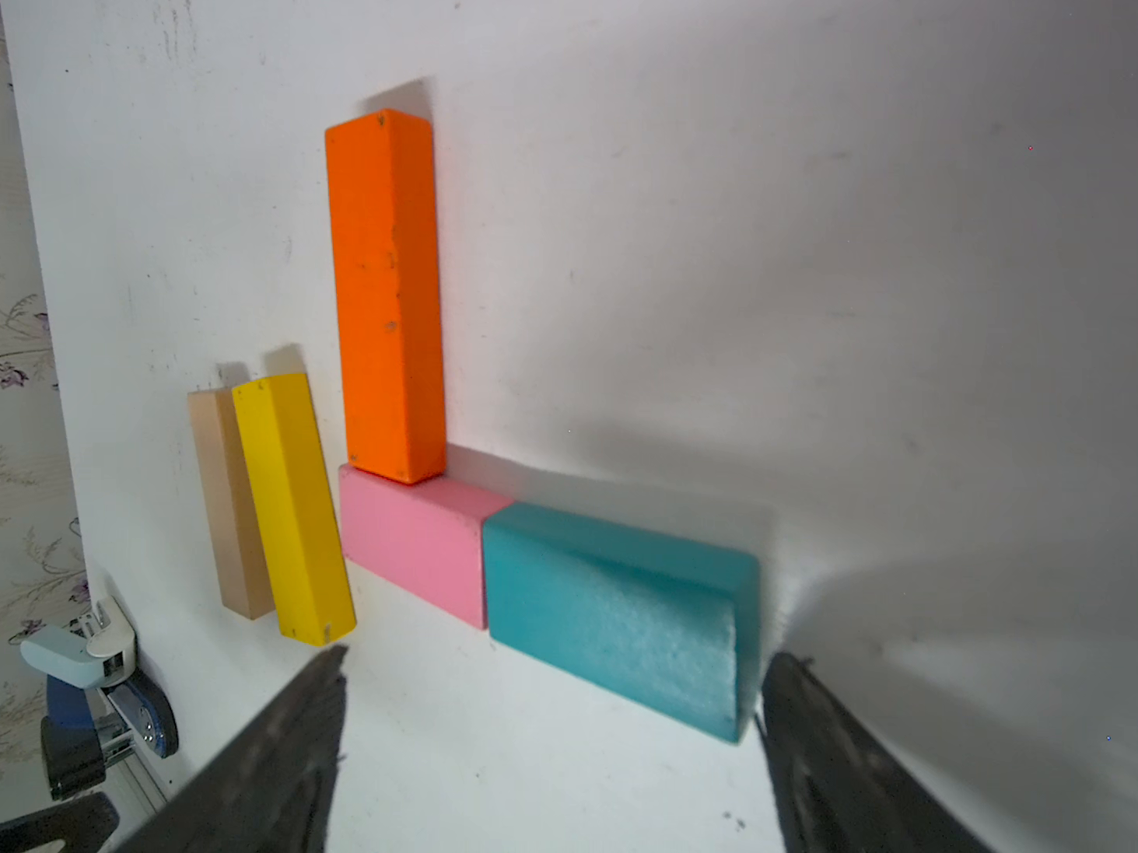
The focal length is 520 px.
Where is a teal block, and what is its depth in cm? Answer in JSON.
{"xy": [625, 605], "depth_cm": 10.2}
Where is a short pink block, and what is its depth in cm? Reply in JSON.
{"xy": [411, 530], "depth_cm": 13.5}
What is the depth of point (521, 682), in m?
0.139
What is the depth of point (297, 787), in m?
0.084
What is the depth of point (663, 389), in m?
0.104
